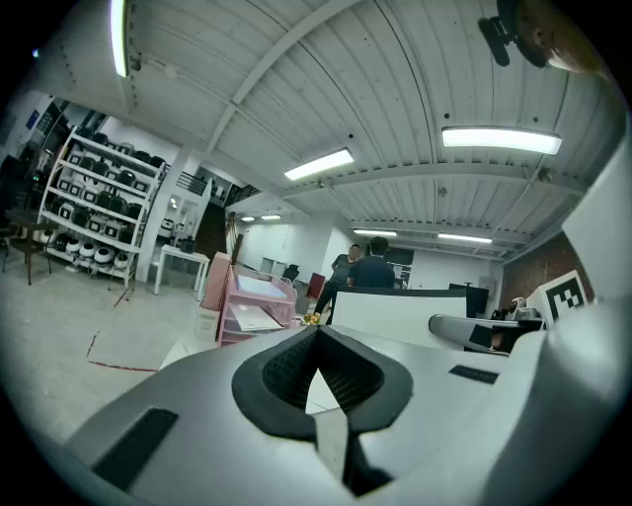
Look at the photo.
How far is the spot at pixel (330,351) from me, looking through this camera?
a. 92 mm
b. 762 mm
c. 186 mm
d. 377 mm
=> a. 92 mm
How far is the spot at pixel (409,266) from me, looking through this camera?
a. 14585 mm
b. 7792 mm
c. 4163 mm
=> c. 4163 mm
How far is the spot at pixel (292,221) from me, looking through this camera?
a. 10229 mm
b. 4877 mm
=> b. 4877 mm
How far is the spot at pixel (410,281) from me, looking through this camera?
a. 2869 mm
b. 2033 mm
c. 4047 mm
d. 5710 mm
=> c. 4047 mm
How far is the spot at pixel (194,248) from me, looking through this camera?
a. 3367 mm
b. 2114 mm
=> b. 2114 mm
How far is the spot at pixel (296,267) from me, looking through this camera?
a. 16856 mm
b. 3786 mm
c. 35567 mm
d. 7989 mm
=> b. 3786 mm
